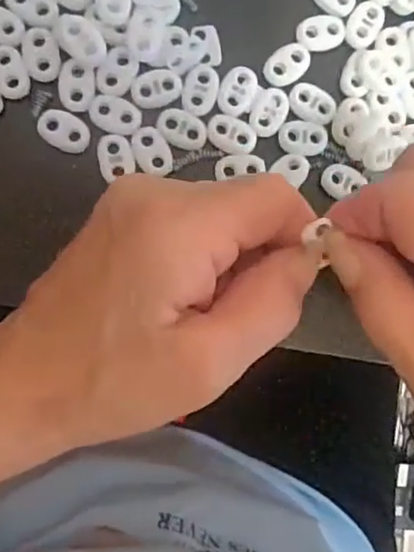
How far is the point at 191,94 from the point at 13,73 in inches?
2.99

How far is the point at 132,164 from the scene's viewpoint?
0.827 feet

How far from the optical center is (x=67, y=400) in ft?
0.554

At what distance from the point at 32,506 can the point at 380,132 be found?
0.254 metres

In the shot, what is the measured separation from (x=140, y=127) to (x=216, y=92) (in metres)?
0.037

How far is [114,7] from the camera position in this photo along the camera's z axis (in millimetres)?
245

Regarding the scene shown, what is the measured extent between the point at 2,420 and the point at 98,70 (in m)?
0.151

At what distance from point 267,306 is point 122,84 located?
13.2cm

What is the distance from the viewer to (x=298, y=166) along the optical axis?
257 millimetres

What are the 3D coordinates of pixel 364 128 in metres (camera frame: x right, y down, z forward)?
(0.070, -0.066, 0.255)

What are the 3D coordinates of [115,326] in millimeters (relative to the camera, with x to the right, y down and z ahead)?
(-25, 14, 162)

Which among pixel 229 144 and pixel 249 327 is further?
pixel 229 144

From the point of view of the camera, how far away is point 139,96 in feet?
0.830

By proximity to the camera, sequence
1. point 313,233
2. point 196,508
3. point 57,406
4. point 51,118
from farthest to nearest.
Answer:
point 196,508
point 51,118
point 313,233
point 57,406

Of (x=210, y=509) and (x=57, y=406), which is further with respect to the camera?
(x=210, y=509)

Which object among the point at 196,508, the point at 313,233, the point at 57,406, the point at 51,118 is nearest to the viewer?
the point at 57,406

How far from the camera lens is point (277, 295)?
178 mm

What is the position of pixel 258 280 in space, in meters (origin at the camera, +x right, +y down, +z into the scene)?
(0.016, 0.001, 0.177)

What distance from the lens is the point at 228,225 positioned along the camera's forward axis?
167 millimetres

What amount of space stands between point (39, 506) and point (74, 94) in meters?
0.208

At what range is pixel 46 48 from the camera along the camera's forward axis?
0.249m

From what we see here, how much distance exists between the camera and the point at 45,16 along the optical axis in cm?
24.9

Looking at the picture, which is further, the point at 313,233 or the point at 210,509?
the point at 210,509
